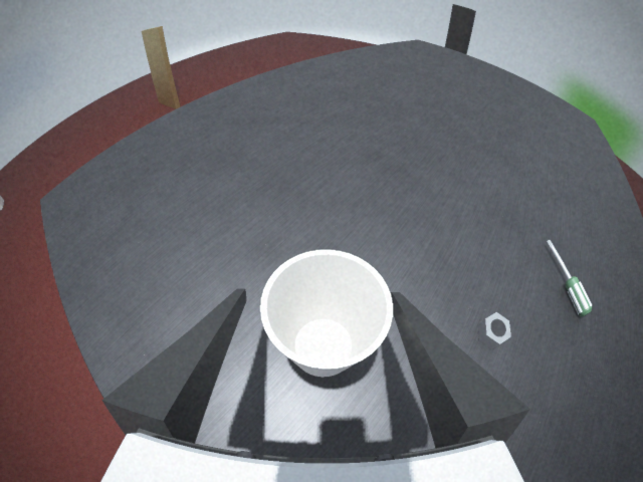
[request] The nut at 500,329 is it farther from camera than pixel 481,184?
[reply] nope
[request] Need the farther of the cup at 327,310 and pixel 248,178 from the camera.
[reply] Pixel 248,178 is further.
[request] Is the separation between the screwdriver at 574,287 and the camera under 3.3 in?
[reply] nope
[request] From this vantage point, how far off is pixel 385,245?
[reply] Its depth is about 10.2 in.
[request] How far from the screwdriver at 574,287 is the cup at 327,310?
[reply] approx 10.7 in
